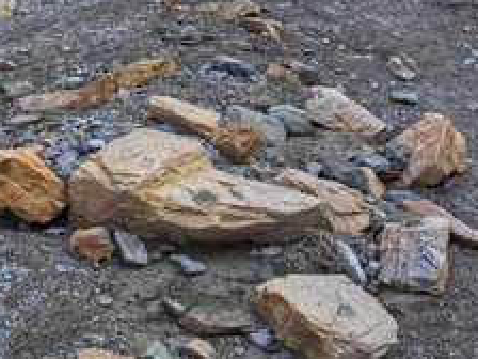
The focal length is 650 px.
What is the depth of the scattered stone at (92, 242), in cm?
250.4
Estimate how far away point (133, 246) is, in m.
2.485
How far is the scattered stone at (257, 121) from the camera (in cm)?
347.3
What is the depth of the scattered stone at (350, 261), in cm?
243.4
